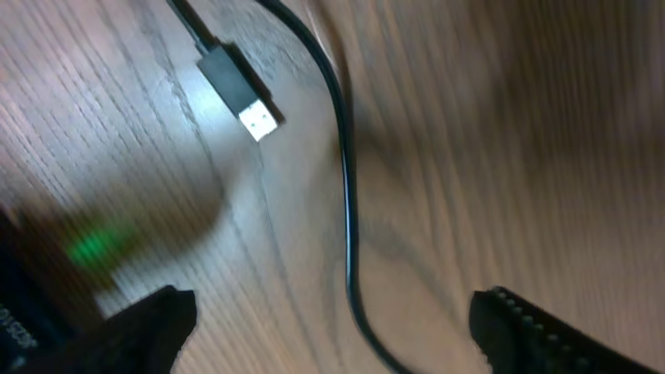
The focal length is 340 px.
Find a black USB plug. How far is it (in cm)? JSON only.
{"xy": [224, 68], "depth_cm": 13.5}
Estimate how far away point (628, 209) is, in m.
0.154
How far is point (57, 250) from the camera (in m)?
0.176
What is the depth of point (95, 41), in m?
0.139
